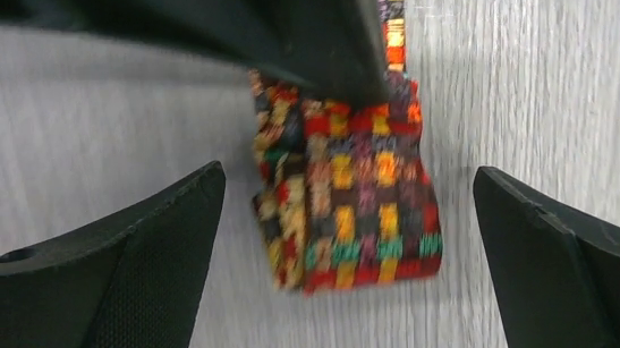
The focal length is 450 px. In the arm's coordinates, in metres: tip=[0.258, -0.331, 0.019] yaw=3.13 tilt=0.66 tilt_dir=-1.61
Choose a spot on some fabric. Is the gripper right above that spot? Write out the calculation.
Fabric: pixel (346, 208)
Spot straight below the gripper: (353, 173)
Gap right in the picture ≈ -0.002 m
Gap up in the picture ≈ 0.002 m
Picture right, in the arm's axes = (cos(yaw), sin(yaw)) = (cos(3.13), sin(3.13)) = (-1.000, 0.012)
Picture up, in the arm's axes = (-sin(yaw), cos(yaw)) = (-0.012, -1.000)
Move = gap right × picture right + gap up × picture up = -0.002 × (-1.000, 0.012) + 0.002 × (-0.012, -1.000) = (0.002, -0.002) m
Goal = tip + move = (0.258, -0.331) + (0.002, -0.002) = (0.260, -0.333) m
Length of the move = √(0.002² + (-0.002)²) = 0.003 m
Lined up (within 0.02 m)? 0.003 < 0.02, so yes
